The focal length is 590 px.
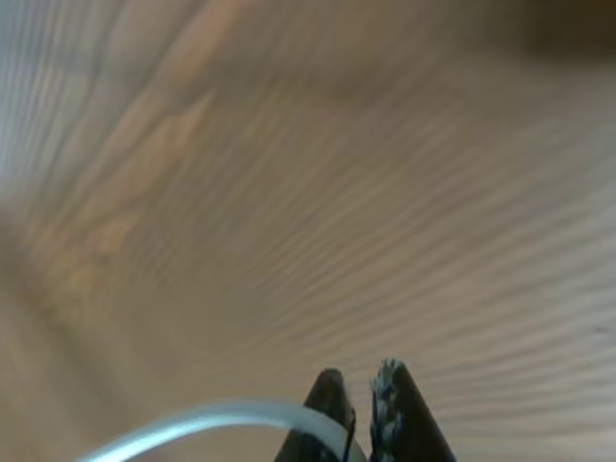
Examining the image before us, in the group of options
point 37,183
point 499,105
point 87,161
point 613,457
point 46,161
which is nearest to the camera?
point 499,105

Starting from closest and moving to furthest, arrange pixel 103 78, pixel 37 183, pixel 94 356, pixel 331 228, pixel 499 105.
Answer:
pixel 499 105 < pixel 331 228 < pixel 103 78 < pixel 37 183 < pixel 94 356

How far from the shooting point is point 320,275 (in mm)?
208

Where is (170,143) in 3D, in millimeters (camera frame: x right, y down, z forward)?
(-54, -35, 237)

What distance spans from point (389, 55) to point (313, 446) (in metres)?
0.104

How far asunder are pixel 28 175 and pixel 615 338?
0.351 meters

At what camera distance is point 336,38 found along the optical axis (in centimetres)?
15.3

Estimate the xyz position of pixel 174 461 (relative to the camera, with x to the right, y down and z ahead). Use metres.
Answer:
(-0.100, 0.174, 0.457)

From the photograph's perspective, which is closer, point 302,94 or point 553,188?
point 553,188

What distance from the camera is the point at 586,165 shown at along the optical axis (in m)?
0.121

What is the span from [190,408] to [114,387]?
0.405 feet

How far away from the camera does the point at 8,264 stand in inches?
20.52

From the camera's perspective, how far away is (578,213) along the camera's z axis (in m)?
0.127

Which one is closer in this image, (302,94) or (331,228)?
(302,94)

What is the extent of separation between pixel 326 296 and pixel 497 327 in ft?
0.225

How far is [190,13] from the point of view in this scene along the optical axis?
19.0 cm

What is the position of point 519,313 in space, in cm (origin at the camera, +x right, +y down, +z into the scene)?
(5.6, 2.2, 15.3)

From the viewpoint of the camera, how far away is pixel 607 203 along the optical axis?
0.399 ft

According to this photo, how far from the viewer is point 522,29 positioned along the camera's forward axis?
0.117 meters

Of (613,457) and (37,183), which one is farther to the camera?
(37,183)

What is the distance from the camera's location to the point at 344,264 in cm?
19.6

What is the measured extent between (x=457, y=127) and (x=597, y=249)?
0.141 feet

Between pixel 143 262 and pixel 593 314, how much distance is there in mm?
233
